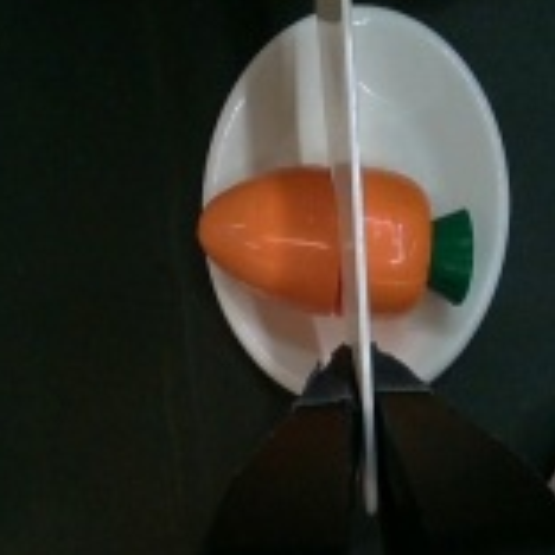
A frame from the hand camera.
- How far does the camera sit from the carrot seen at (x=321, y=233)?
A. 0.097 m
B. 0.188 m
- B. 0.188 m
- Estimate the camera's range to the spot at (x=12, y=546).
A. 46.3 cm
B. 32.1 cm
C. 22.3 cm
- C. 22.3 cm
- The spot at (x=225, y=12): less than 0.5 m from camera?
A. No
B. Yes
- B. Yes
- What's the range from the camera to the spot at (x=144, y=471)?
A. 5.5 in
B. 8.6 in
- B. 8.6 in
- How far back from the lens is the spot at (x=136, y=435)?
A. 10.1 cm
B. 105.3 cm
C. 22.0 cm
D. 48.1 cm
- C. 22.0 cm
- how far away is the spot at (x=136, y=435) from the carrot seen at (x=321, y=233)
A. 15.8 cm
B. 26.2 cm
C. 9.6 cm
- C. 9.6 cm
